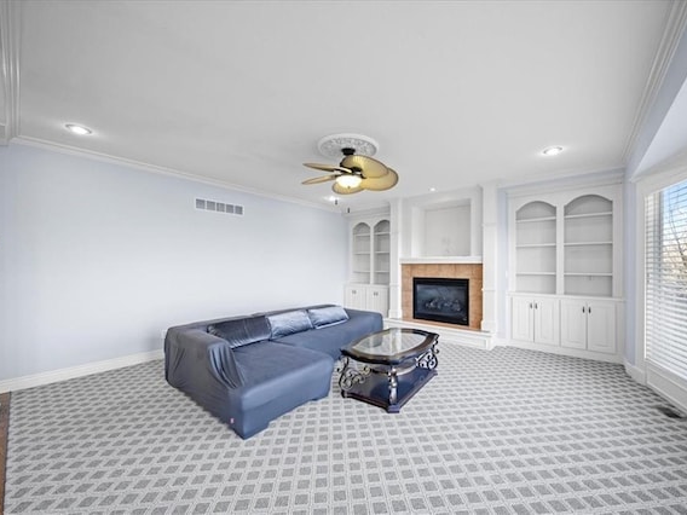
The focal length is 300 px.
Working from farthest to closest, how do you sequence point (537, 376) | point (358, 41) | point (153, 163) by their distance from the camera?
point (153, 163) → point (537, 376) → point (358, 41)

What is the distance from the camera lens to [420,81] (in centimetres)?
205

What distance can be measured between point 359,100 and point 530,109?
1416mm

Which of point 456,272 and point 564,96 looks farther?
point 456,272

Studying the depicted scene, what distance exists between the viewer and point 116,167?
12.8ft

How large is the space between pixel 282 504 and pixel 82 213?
3869mm

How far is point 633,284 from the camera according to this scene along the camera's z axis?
130 inches

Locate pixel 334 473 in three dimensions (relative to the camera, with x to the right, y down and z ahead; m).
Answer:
(-0.05, 1.36, 1.88)

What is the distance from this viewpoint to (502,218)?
4658 mm

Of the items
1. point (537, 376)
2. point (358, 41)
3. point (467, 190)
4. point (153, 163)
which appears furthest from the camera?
point (467, 190)

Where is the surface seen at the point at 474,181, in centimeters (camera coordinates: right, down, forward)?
(210, -120, 461)

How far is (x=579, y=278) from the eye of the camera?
4280mm

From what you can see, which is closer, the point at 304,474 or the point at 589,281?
the point at 304,474

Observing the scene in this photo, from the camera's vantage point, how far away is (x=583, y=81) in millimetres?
1983

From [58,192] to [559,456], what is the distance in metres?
5.35

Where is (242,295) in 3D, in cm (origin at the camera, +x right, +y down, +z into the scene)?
(-168, 64, 513)

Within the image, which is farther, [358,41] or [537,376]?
[537,376]

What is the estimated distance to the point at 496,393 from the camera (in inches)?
116

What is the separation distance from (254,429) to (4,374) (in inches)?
115

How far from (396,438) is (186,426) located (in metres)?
1.68

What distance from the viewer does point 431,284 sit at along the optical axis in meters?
5.49

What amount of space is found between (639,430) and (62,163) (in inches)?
243

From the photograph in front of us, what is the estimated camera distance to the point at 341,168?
9.23 feet
